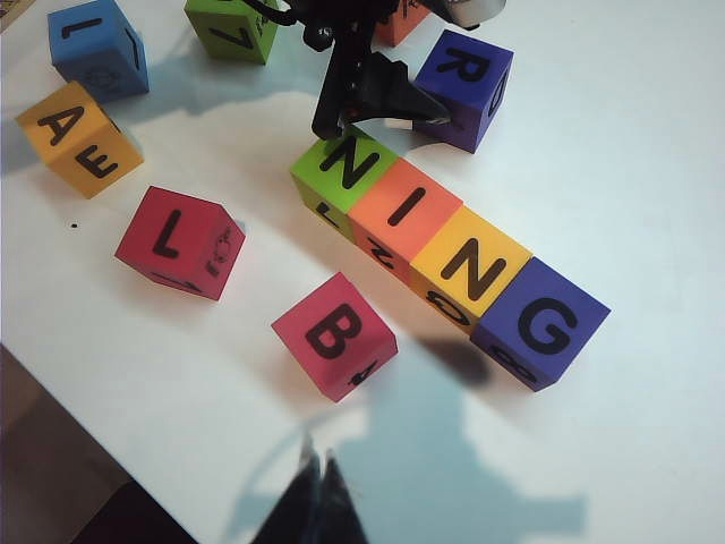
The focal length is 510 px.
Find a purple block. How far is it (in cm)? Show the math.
Pixel: (542, 320)
Edges: (505, 367), (570, 282)
Apparent span = sqrt((570 - 505)^2 + (367 - 282)^2) = 107 px
Physical span ≈ 6.3 cm
Distance = focal length * physical span / apparent span = 510 * 6.3 / 107 = 30.0 cm
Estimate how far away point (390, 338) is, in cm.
28.4
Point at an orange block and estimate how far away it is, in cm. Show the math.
Pixel: (397, 218)
Edges: (372, 256), (430, 178)
Apparent span = sqrt((430 - 372)^2 + (256 - 178)^2) = 97 px
Physical span ≈ 6.3 cm
Distance = focal length * physical span / apparent span = 510 * 6.3 / 97 = 33.1 cm
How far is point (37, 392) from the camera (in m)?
1.14
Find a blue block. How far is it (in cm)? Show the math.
Pixel: (96, 50)
Edges: (52, 62), (140, 41)
Apparent span = sqrt((140 - 52)^2 + (62 - 41)^2) = 90 px
Physical span ≈ 7.2 cm
Distance = focal length * physical span / apparent span = 510 * 7.2 / 90 = 40.8 cm
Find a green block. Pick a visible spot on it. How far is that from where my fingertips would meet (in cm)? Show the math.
Where the fingertips would meet: pixel (320, 470), depth ≈ 9.6 cm
Green block: pixel (230, 28), depth ≈ 38.7 cm
Ahead = object depth - fingertip depth = 38.7 - 9.6 = 29.1 cm
Right of the fingertips ≈ -9.5 cm
Down from the fingertips ≈ -21.8 cm
Total distance = sqrt(ahead^2 + right^2 + down^2) = sqrt(29.1^2 + (-9.5)^2 + (-21.8)^2) = 37.6 cm
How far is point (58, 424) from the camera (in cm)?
111.6
